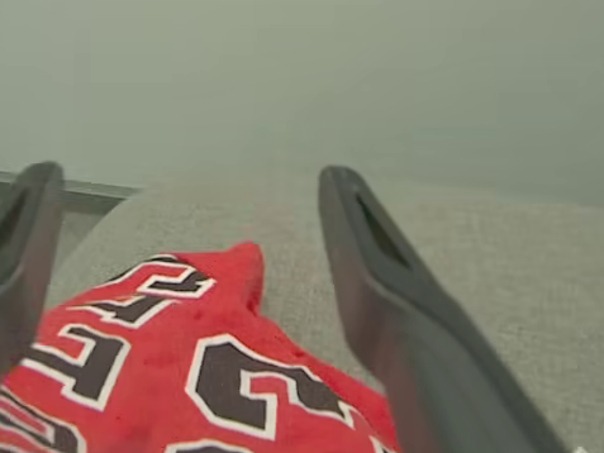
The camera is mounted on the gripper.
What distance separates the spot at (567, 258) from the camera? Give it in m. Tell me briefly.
Looks like 0.301 m.
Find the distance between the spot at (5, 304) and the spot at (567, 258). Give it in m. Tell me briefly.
~0.273 m
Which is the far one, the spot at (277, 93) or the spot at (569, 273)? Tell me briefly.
Probably the spot at (277, 93).
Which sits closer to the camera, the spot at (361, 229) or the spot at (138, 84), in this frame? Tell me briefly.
Looks like the spot at (361, 229).
